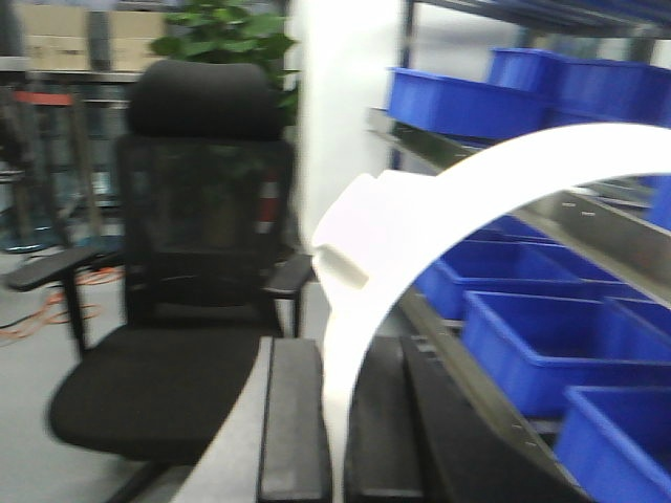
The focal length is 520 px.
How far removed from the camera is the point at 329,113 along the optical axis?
7.598 ft

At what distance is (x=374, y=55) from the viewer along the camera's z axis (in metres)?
2.251

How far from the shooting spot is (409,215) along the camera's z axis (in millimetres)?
102

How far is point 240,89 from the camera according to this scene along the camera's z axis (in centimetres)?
136.4

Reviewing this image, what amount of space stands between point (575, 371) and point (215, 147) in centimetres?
104.4

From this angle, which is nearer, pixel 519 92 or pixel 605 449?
pixel 605 449

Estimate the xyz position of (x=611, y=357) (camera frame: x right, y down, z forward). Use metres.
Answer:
(0.692, 0.310, 1.326)

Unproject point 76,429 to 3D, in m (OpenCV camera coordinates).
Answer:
(-0.531, 0.393, 1.060)

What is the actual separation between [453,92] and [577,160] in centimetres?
162.8

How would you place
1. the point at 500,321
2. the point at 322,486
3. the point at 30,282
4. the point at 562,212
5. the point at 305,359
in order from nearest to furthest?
the point at 322,486
the point at 305,359
the point at 562,212
the point at 30,282
the point at 500,321

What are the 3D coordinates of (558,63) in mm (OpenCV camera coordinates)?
(754, -591, 1792)

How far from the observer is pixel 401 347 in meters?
0.101

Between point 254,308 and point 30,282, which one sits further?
point 254,308

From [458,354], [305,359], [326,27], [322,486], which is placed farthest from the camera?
[326,27]

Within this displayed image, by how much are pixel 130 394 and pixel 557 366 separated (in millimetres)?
958

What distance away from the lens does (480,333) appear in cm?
147.0

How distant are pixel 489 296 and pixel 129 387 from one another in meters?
0.968

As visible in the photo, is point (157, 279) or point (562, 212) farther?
point (157, 279)

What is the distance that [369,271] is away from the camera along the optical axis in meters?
0.119

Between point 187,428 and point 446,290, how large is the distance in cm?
90.9

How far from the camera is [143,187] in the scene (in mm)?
1395

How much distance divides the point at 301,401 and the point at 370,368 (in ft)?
0.050

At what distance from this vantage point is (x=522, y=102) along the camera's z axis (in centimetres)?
171.3
